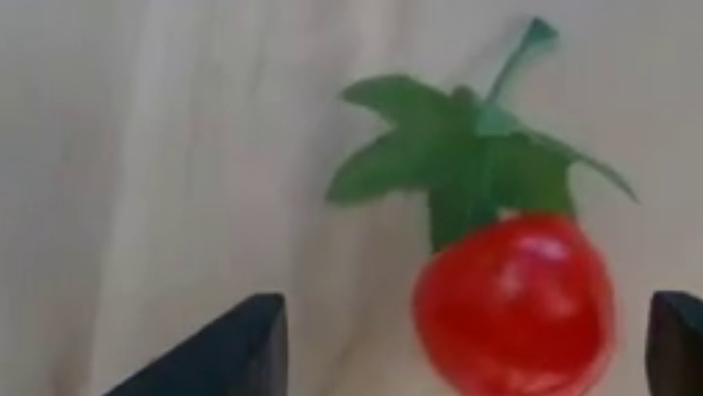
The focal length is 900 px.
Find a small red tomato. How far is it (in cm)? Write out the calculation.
Location: (516, 311)
Edges: (436, 364), (606, 278)
Size in pixels = sqrt((606 - 436)**2 + (364 - 278)**2) = 191 px
True size ~ 2.4 cm
Depth = focal length * true size / size in pixels = 900 * 2.4 / 191 = 11.3 cm
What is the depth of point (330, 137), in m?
0.13
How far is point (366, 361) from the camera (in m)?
0.13
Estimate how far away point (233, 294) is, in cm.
13.0
